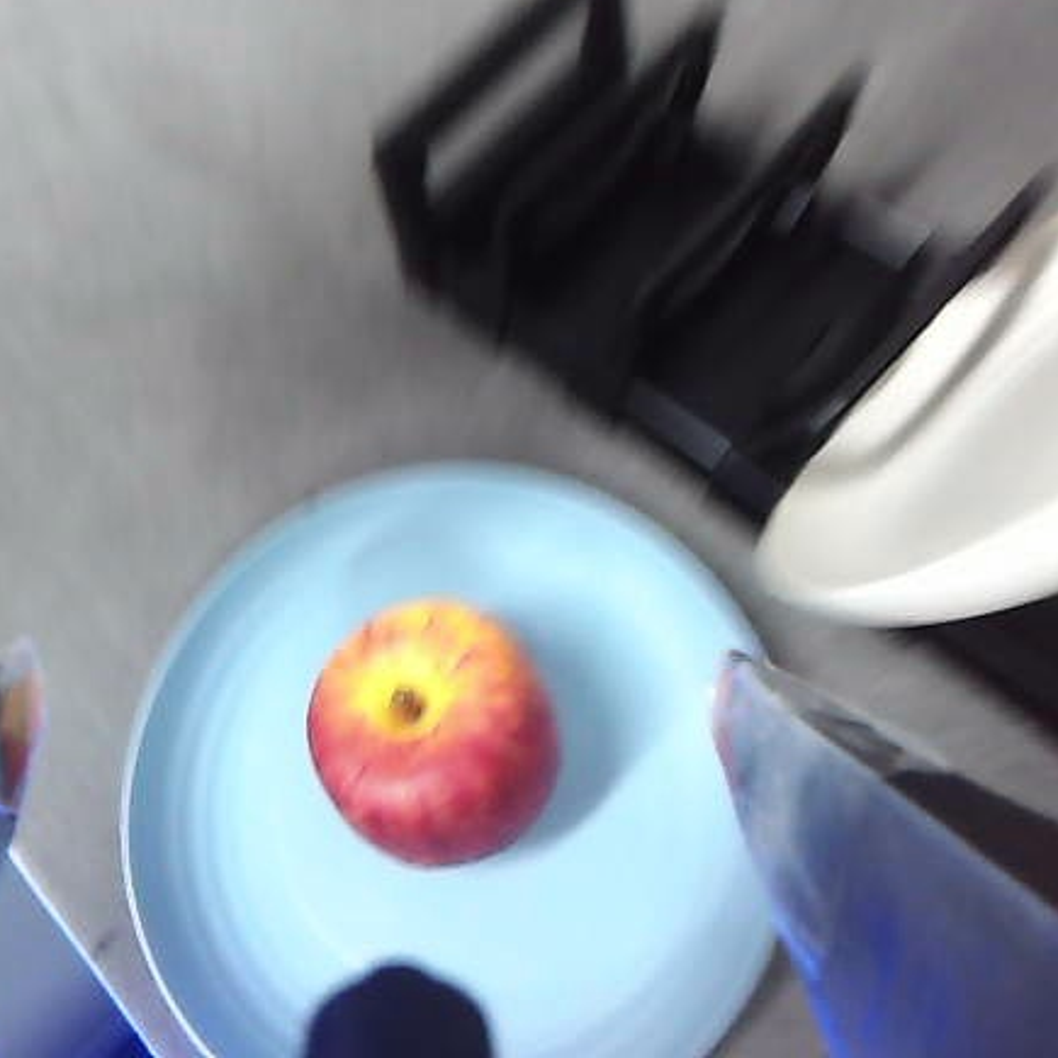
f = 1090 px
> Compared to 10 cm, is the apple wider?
no
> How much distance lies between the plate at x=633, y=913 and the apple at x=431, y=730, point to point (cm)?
9.3 cm
